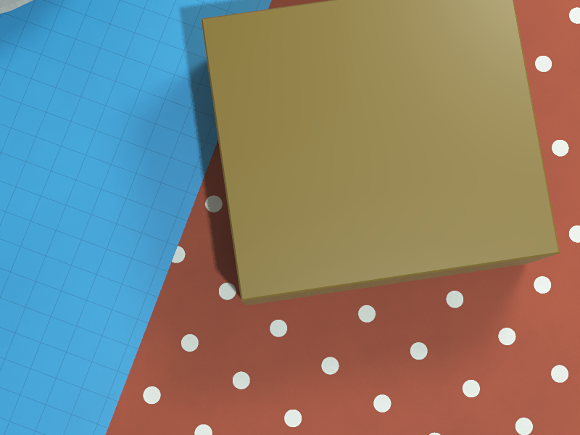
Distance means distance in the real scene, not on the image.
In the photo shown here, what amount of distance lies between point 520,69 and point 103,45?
9.18 inches

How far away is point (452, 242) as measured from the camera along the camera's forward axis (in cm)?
48.5

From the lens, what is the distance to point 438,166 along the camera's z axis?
489mm

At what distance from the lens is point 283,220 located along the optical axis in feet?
1.594

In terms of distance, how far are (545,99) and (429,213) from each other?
0.415ft

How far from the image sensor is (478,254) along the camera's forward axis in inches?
19.06

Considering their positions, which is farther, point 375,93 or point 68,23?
point 68,23

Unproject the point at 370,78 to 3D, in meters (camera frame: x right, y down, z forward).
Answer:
(0.040, -0.069, 0.495)

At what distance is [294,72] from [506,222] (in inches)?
5.02

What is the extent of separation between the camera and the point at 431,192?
19.20 inches

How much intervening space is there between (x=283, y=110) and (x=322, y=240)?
0.221ft

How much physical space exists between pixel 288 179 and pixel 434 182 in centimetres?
7.2

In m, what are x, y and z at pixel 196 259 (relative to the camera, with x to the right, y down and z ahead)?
(-0.052, 0.023, 0.552)

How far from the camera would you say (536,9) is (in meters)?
0.570

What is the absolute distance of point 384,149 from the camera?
490 mm

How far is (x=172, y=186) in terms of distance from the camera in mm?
556

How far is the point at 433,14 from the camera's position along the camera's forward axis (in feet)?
1.636

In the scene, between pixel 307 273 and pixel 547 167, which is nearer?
pixel 307 273

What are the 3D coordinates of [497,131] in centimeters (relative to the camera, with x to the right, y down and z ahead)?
(10.2, -4.2, 49.2)
